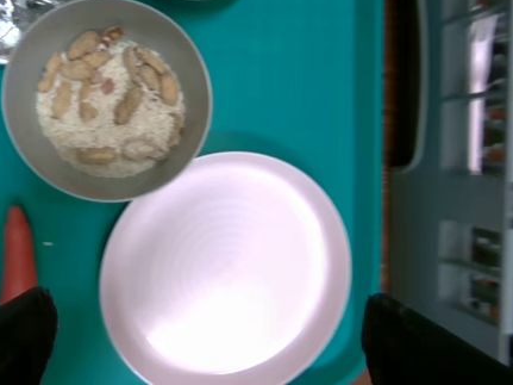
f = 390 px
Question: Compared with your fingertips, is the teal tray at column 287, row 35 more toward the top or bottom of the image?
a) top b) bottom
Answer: a

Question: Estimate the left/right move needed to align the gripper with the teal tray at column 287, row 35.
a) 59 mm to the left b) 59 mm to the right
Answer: b

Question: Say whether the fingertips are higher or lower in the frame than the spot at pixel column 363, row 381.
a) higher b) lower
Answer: a

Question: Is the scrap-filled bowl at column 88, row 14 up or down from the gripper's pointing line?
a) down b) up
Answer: b

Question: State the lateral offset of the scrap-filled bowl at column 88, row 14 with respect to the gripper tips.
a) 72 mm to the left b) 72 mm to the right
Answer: a

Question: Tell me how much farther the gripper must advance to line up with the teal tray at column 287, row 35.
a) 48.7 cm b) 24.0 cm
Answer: b

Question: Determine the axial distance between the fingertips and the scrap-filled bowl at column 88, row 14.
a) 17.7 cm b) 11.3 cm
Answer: a

